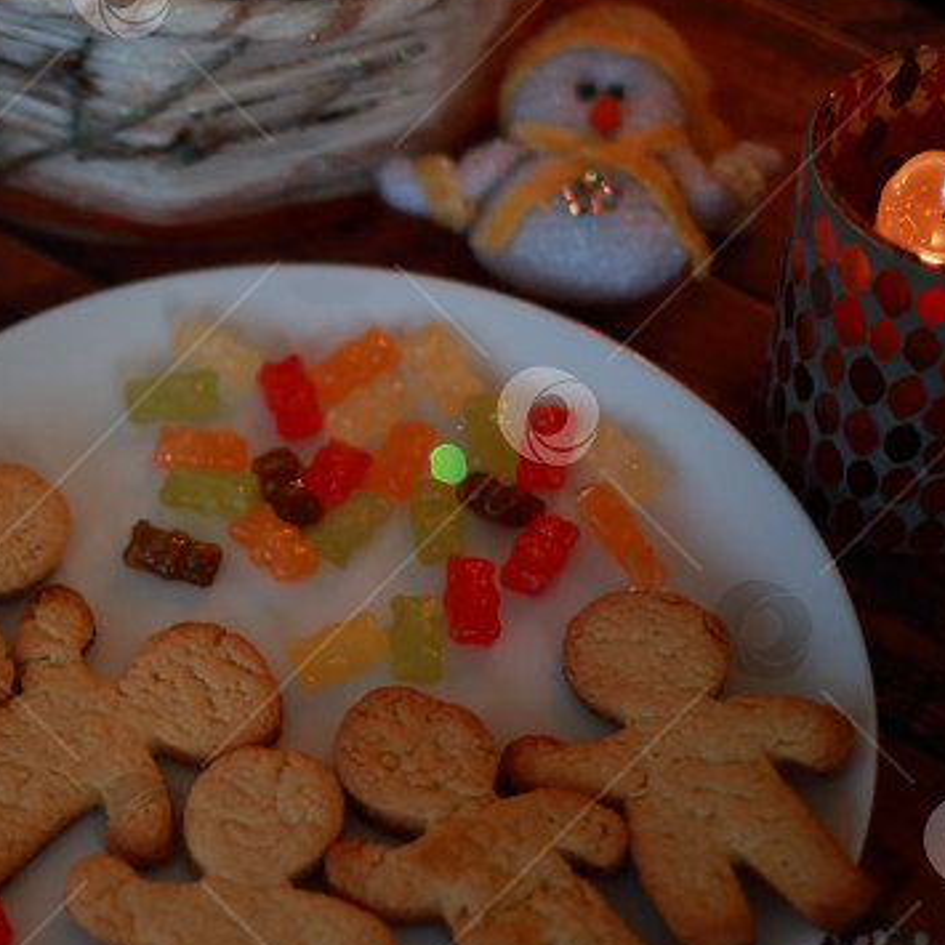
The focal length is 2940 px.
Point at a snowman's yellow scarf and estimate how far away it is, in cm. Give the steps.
Pixel: (594, 158)
Endpoints: (493, 203), (674, 177)
Apparent span = sqrt((674 - 493)^2 + (203 - 177)^2) = 183 px
True span: about 4.3 cm
Depth = focal length * true span / apparent span = 2940 * 4.3 / 183 = 69.1 cm
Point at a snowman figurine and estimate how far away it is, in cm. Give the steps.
Pixel: (592, 166)
Endpoints: (400, 208), (720, 123)
Apparent span = sqrt((720 - 400)^2 + (208 - 123)^2) = 331 px
True span: about 7.9 cm
Depth = focal length * true span / apparent span = 2940 * 7.9 / 331 = 70.2 cm
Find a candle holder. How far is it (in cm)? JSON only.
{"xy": [941, 339], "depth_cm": 61.8}
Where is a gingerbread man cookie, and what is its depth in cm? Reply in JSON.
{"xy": [70, 752], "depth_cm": 61.1}
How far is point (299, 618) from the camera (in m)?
0.647
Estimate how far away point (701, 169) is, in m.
0.699
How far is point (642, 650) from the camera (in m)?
0.619
